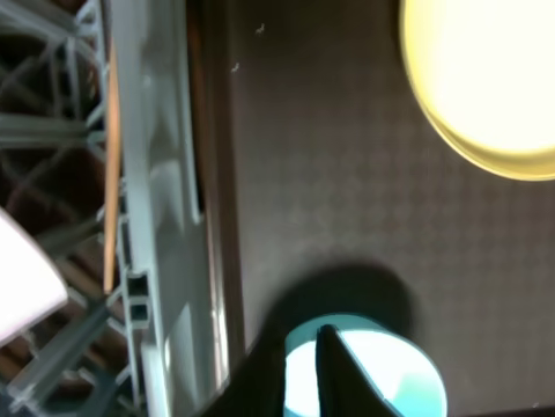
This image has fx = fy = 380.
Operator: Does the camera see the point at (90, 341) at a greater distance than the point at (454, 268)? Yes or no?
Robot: No
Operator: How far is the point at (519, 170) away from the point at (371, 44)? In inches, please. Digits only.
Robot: 4.9
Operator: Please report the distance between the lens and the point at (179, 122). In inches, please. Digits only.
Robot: 7.1
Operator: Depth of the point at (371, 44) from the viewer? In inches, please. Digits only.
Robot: 8.8
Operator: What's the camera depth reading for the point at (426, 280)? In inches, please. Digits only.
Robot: 10.1
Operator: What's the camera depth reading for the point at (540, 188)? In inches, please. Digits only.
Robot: 9.8
